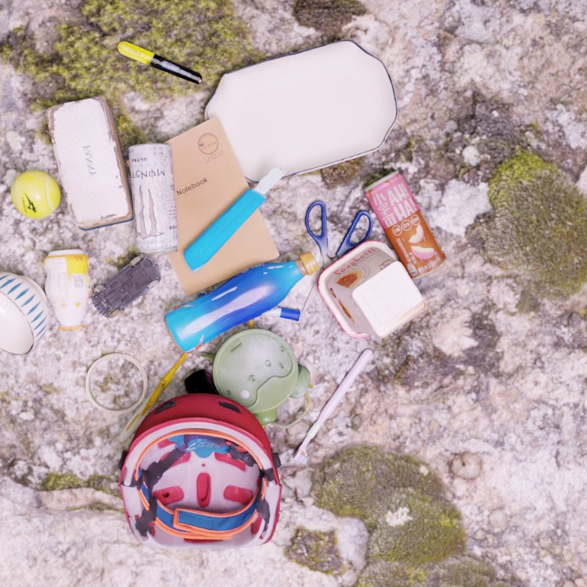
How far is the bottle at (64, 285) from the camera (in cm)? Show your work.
Opposite edges: (67, 249), (69, 330)
Actual size ≈ 11.0 cm
Apparent size = √((69 − 67)² + (330 − 249)²) = 81 px
Focal length ≈ 750 px
Depth = focal length × actual size ÷ apparent size = 750 × 11.0 ÷ 81 = 101.9 cm
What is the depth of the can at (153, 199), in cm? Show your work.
Opposite edges: (148, 143), (157, 253)
Actual size ≈ 14.9 cm
Apparent size = √((157 − 148)² + (253 − 143)²) = 110 px
Depth = focal length × actual size ÷ apparent size = 750 × 14.9 ÷ 110 = 101.6 cm
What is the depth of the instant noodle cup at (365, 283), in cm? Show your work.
Opposite edges: (345, 253), (396, 329)
Actual size ≈ 12.3 cm
Apparent size = √((396 − 345)² + (329 − 253)²) = 92 px
Depth = focal length × actual size ÷ apparent size = 750 × 12.3 ÷ 92 = 100.3 cm
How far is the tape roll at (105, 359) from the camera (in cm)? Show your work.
Opposite edges: (84, 383), (148, 383)
Actual size ≈ 9.0 cm
Apparent size = 148 − 84 = 64 px
Depth = focal length × actual size ÷ apparent size = 750 × 9.0 ÷ 64 = 105.5 cm
